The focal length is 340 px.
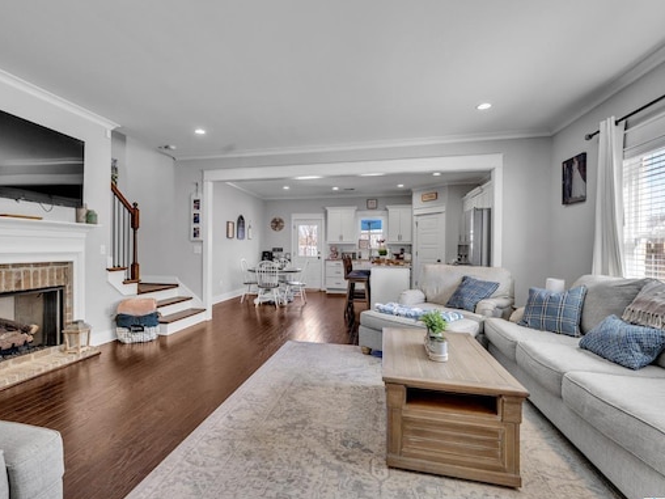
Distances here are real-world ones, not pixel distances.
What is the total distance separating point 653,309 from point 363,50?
256cm

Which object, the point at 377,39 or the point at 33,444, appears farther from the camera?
the point at 377,39

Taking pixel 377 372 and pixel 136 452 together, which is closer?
pixel 136 452

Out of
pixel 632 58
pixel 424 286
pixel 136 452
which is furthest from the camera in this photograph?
pixel 424 286

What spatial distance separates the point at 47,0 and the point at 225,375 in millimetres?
2979

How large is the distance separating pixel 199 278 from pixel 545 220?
16.1 feet

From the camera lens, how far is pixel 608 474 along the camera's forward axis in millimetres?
1793

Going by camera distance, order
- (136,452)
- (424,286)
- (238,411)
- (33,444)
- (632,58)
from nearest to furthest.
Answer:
1. (33,444)
2. (136,452)
3. (238,411)
4. (632,58)
5. (424,286)

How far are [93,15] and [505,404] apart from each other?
3252 mm

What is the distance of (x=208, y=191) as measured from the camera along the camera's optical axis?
5165 millimetres

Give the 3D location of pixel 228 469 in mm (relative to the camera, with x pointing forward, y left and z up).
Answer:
(1727, 558, -1158)

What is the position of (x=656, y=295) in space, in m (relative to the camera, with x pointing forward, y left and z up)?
(2.38, -2.05, -0.29)

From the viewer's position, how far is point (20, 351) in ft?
9.57

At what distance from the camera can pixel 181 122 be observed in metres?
3.78

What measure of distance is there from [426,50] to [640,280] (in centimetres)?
229

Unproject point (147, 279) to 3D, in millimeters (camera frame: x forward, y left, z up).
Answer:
(5656, 3318, -533)

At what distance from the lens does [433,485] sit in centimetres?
174

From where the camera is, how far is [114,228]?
463 cm

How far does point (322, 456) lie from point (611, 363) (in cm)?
183

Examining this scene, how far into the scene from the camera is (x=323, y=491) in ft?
5.33

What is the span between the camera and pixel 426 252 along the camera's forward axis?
770 cm

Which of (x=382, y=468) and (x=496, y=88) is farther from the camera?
(x=496, y=88)

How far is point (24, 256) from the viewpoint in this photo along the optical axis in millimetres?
2819
